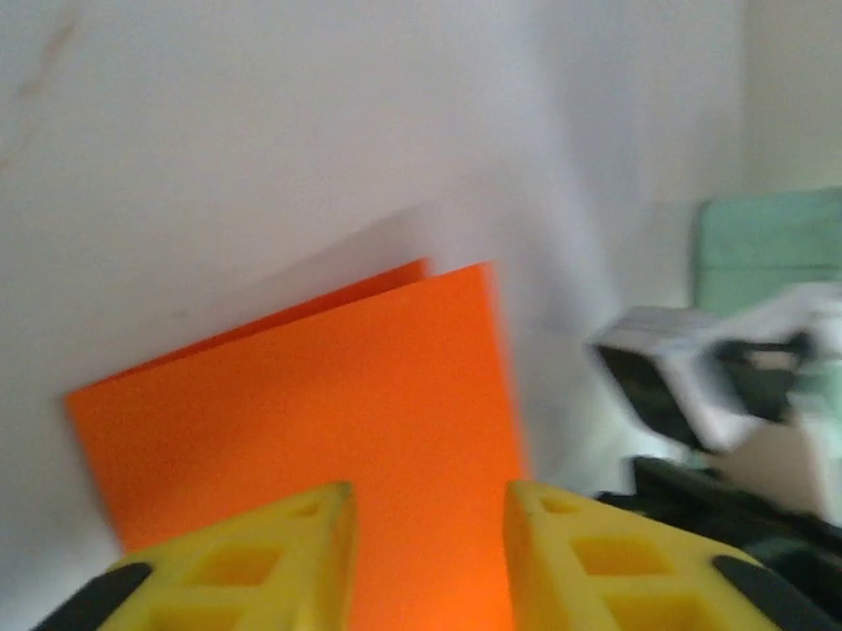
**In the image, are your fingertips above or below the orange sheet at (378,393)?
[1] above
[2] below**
2

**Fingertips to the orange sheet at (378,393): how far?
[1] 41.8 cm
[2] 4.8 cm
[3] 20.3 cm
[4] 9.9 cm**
2

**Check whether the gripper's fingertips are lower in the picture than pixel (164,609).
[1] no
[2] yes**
1

